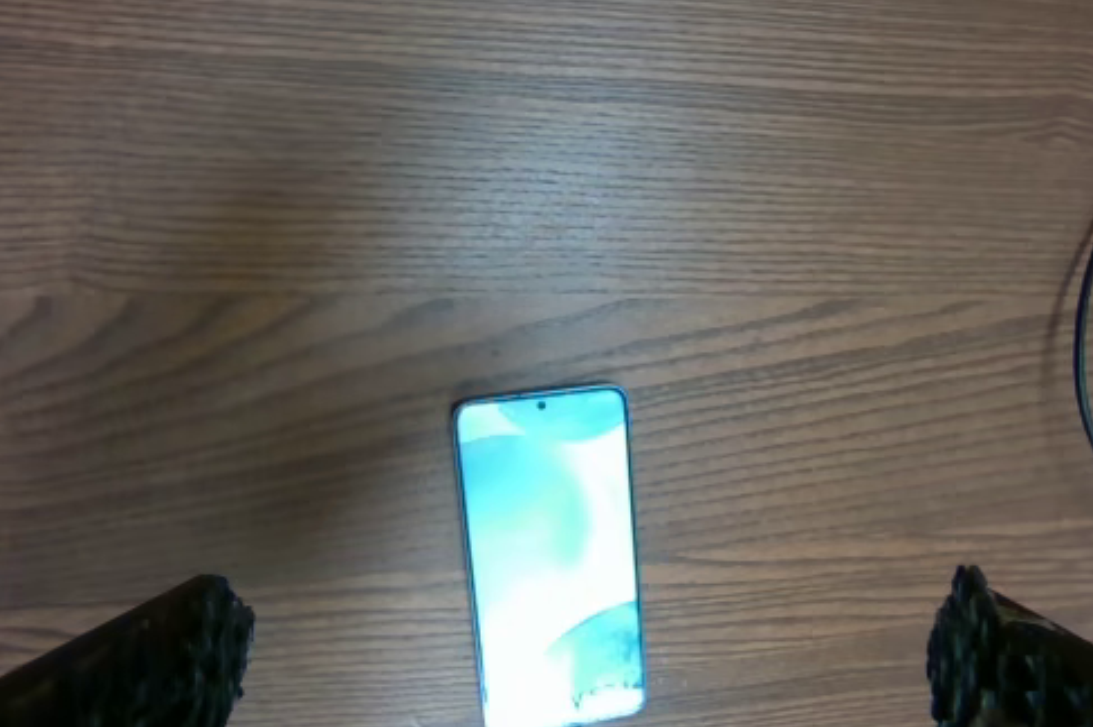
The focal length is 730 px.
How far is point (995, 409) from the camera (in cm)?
37.4
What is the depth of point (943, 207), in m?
0.351
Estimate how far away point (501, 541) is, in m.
0.313
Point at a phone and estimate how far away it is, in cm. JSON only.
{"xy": [544, 456], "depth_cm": 31.1}
